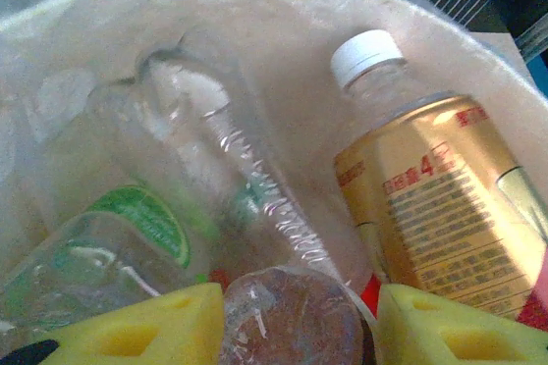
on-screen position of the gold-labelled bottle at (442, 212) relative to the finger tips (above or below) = above
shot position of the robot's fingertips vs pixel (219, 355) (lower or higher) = higher
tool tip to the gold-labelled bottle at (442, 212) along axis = 3.9 centimeters
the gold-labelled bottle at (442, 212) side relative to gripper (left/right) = right
